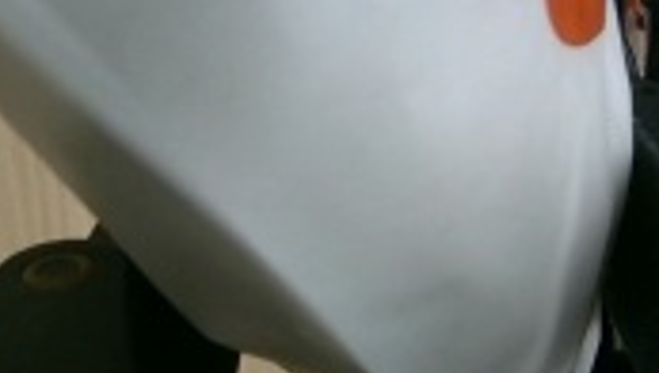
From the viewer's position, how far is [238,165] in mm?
61

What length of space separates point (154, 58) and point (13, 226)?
198 mm

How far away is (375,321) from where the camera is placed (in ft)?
0.24

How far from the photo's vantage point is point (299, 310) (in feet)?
0.23

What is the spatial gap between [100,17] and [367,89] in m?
0.02

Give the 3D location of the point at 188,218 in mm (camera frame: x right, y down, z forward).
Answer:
(-10, 2, 62)

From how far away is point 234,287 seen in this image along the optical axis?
0.07m

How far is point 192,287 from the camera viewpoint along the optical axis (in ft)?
0.23

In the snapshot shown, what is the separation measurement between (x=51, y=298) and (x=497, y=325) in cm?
4.0

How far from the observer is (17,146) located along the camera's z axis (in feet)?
0.77

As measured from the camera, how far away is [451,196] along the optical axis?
0.232ft

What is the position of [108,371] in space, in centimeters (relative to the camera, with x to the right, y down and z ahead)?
(-1.6, 1.3, 6.1)

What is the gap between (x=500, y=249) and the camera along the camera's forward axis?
76 mm

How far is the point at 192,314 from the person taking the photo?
2.91 inches

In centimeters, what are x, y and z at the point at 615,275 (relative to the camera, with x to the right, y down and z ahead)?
(3.1, 1.0, 9.1)

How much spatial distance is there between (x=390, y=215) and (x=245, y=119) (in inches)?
0.62

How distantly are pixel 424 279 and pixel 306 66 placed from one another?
0.02 metres
